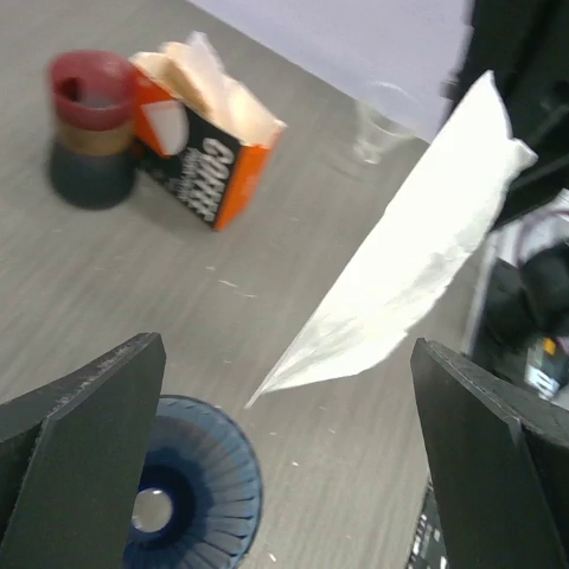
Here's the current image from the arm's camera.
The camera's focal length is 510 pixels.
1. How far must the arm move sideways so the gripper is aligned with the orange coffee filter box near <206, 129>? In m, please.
For the orange coffee filter box near <206, 129>: 0.075 meters to the left.
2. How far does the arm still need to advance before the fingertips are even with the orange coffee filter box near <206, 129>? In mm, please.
Something like 325 millimeters.
